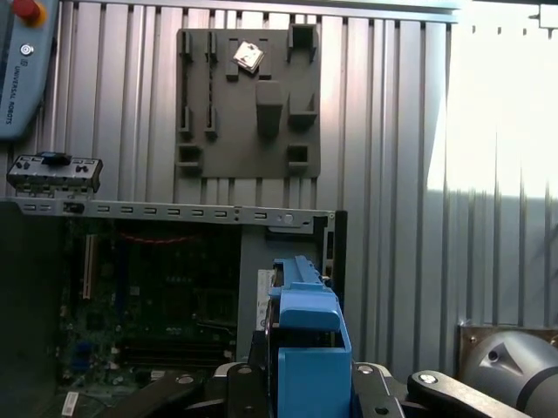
Input: What depth would a depth sensor at the camera report for the blue side rail at pixel (314, 376), in inches? Answer in a sentence.
Output: It's about 4.1 inches away.
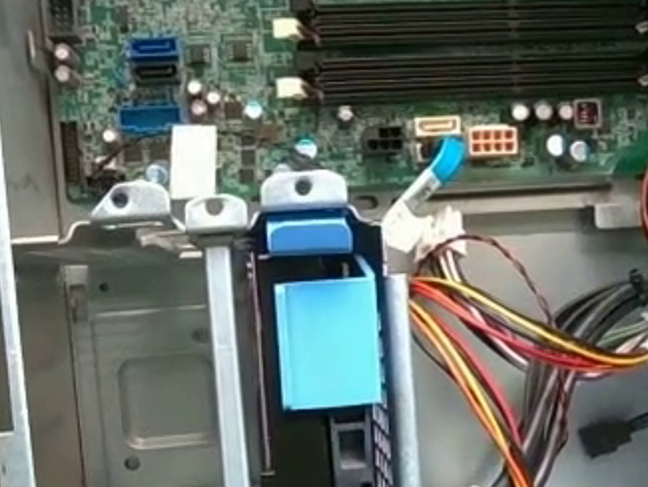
Input: What depth would a depth sensor at the camera report for the disk at pixel (320, 434), in inches? Answer in a sentence.
Output: It's about 6.4 inches away.
